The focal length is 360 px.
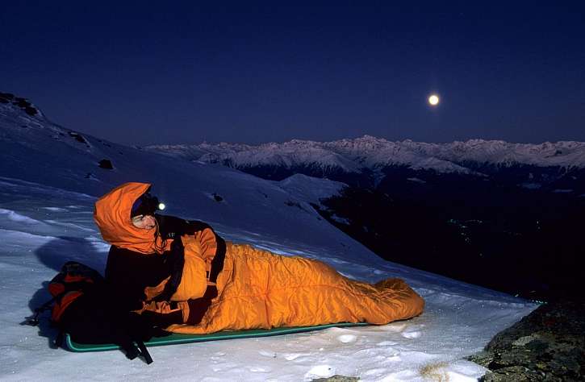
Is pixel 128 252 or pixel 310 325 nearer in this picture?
pixel 128 252

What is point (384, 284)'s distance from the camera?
4.81m

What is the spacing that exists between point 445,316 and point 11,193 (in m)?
11.6

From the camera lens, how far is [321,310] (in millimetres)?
3977

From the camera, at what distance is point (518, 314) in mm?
4098

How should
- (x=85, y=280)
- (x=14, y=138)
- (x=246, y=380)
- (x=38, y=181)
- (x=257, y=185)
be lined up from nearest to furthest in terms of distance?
(x=246, y=380), (x=85, y=280), (x=38, y=181), (x=14, y=138), (x=257, y=185)

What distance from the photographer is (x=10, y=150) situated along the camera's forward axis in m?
22.6

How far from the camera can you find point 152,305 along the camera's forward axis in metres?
3.58

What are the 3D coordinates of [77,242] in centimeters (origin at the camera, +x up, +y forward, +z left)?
(-89, 619, 367)

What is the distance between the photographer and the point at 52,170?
21.2m

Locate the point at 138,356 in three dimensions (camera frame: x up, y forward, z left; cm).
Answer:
(-145, 318, 135)

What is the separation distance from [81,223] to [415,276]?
10.7 meters

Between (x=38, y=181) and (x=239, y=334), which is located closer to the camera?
(x=239, y=334)

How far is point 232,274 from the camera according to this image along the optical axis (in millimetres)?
3863

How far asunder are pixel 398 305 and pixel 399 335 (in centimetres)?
45

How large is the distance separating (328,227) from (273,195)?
25.5ft

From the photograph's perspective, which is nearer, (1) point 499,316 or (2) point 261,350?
(2) point 261,350

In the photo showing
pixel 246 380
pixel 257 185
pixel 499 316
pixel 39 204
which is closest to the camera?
pixel 246 380

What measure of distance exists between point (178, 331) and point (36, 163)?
910 inches

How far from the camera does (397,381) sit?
2.82 m

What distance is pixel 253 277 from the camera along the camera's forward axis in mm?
3947

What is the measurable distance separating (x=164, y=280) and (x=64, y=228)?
16.1 feet

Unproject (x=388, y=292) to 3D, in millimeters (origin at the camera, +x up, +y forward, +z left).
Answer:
(-1245, 4473, -1181)
